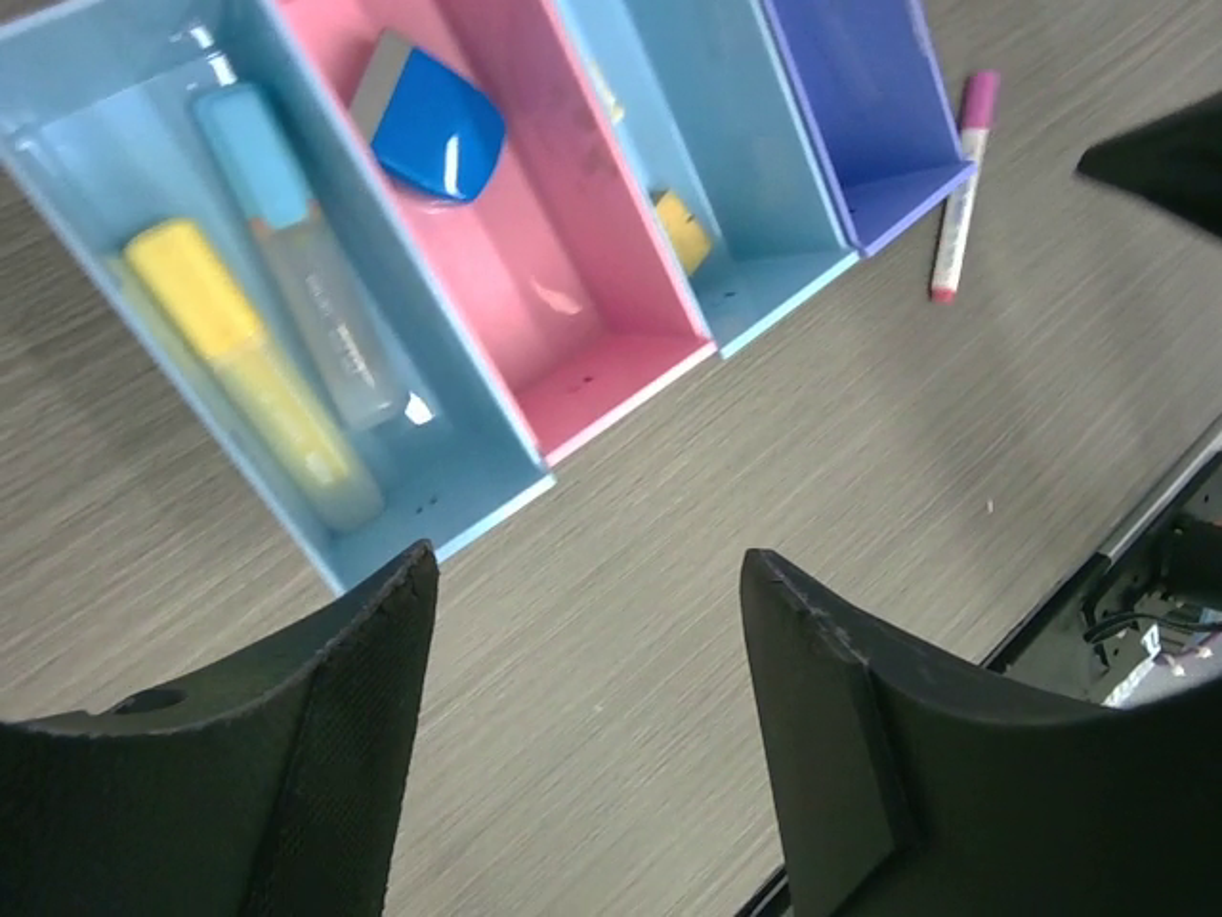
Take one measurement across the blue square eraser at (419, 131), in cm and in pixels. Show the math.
True span ≈ 4.2 cm
Edges: (393, 176), (455, 73)
Span in the image = √((455 - 393)² + (176 - 73)²) = 120 px
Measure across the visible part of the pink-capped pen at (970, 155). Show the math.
True span ≈ 12.3 cm
Edges: (943, 302), (986, 71)
Span in the image = √((986 - 943)² + (302 - 71)²) = 235 px
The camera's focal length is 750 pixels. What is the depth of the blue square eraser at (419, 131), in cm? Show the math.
Distance from the camera = focal length × true span / span in the image = 750 × 4.2 / 120 = 26.2 cm
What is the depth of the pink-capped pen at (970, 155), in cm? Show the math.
Distance from the camera = focal length × true span / span in the image = 750 × 12.3 / 235 = 39.3 cm
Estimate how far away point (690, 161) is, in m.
0.329
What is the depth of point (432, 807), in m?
0.328
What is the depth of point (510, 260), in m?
0.299
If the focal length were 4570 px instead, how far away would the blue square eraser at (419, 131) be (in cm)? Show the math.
Distance from the camera = focal length × true span / span in the image = 4570 × 4.2 / 120 = 159.9 cm
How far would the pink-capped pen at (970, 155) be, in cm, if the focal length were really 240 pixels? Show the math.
Distance from the camera = focal length × true span / span in the image = 240 × 12.3 / 235 = 12.6 cm
